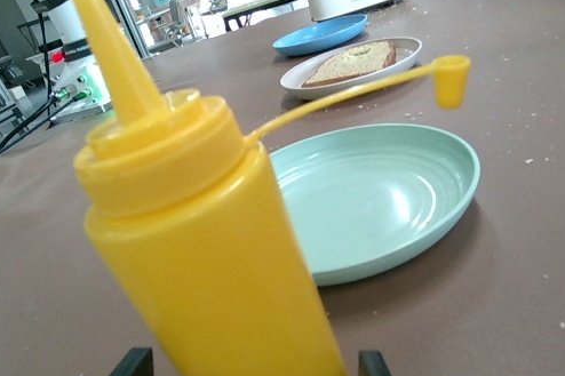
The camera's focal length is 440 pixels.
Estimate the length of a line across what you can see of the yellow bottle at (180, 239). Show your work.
True span ~ 3.9 cm
Endpoints: (110, 266), (283, 202)
Span in the image = sqrt((283 - 110)**2 + (266 - 202)**2) = 184 px
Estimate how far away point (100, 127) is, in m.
0.096
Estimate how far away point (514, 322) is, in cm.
20.7
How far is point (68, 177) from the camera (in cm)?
61.9
